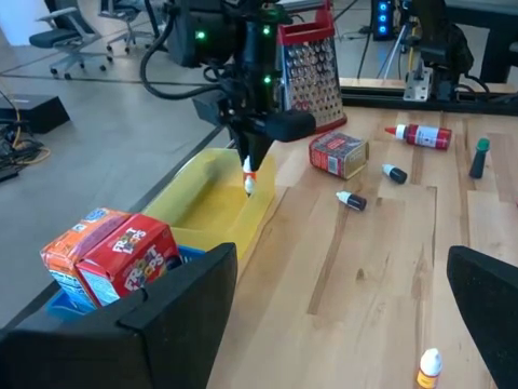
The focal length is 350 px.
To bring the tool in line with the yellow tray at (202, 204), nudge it left.
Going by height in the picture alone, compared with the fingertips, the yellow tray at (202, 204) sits higher.
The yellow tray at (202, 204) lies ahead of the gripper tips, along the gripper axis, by 14.1 inches.
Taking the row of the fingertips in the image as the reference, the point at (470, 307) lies below it.
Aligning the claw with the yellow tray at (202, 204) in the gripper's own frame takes 6.5 inches left and 4.7 inches down.
